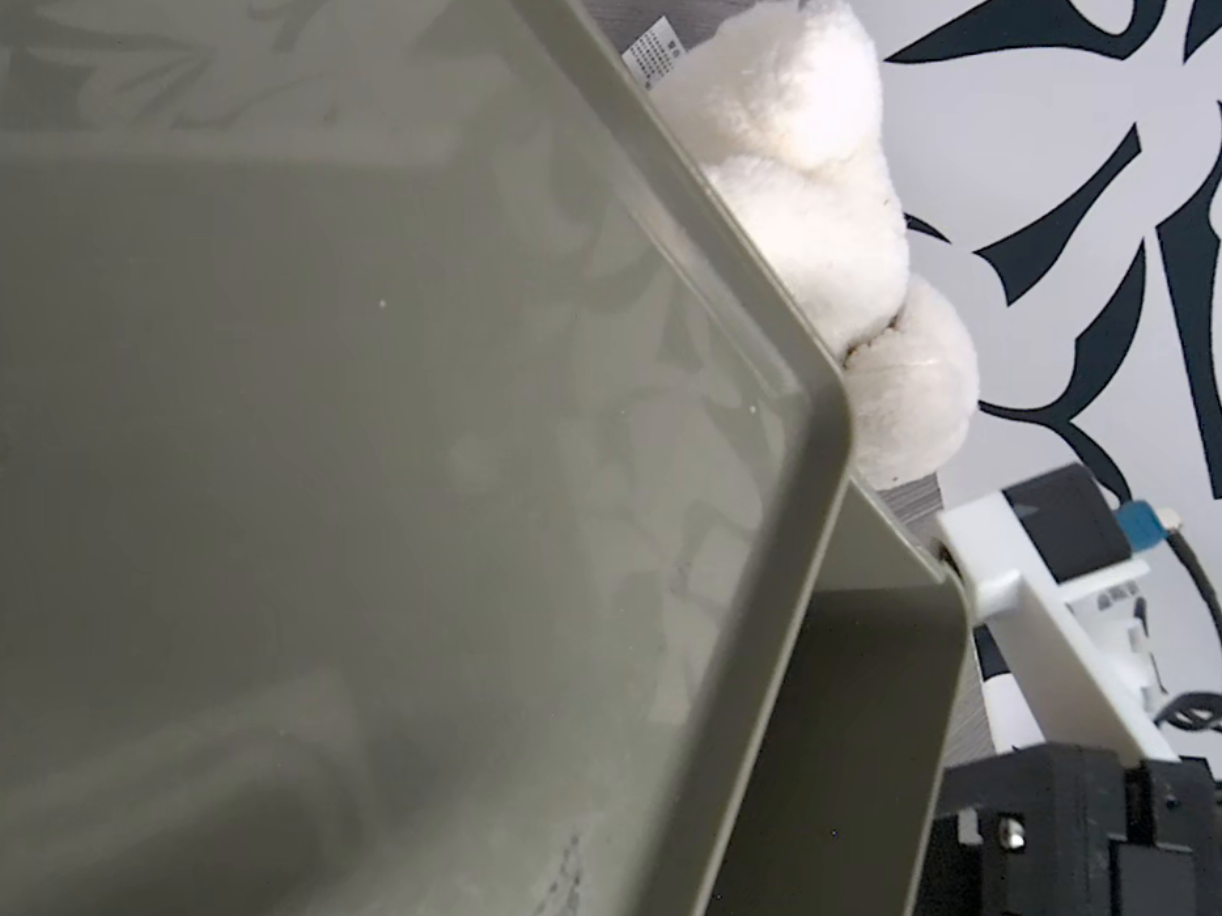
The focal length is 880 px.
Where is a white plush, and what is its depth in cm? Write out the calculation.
Position in the image: (775, 98)
Opposite edges: (733, 17), (961, 443)
Apparent size = √((961 - 733)² + (443 - 17)²) = 483 px
True size ≈ 20.8 cm
Depth = focal length × true size / apparent size = 880 × 20.8 / 483 = 37.9 cm
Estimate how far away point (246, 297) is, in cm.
10.5
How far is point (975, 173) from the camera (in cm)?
62.2
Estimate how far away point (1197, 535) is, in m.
0.574
